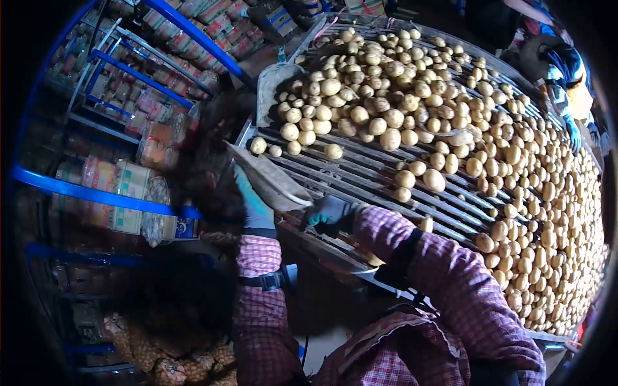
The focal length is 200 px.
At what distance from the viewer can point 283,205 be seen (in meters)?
0.410

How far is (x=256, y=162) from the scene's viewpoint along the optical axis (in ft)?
1.729

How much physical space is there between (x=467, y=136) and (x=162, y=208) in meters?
1.326

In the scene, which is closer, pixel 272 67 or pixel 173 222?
pixel 272 67

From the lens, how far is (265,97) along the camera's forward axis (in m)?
0.618

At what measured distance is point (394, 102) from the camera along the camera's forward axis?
0.471 m

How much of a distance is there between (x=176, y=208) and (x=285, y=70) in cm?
87.8

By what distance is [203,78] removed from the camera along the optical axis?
185.9cm

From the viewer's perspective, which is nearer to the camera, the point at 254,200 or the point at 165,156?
the point at 254,200

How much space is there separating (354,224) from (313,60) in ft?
2.155

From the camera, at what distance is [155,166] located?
1.213m

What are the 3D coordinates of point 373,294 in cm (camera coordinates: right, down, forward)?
(38.6, 62.3, 118.2)

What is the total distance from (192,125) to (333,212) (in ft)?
5.928

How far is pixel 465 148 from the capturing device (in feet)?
1.399

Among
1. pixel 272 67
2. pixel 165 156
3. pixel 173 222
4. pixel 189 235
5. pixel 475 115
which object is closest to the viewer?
pixel 475 115

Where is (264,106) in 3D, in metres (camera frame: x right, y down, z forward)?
(-0.178, -0.326, 0.619)

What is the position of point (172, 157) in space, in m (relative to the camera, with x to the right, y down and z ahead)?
(-1.293, -0.389, 1.415)

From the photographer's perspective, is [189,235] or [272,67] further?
[189,235]

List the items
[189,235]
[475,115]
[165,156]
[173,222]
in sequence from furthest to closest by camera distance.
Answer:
[165,156], [189,235], [173,222], [475,115]

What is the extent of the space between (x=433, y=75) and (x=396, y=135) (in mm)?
267

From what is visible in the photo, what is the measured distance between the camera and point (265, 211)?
0.407 m

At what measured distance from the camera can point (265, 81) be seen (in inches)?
23.78

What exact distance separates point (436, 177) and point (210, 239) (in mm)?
1428
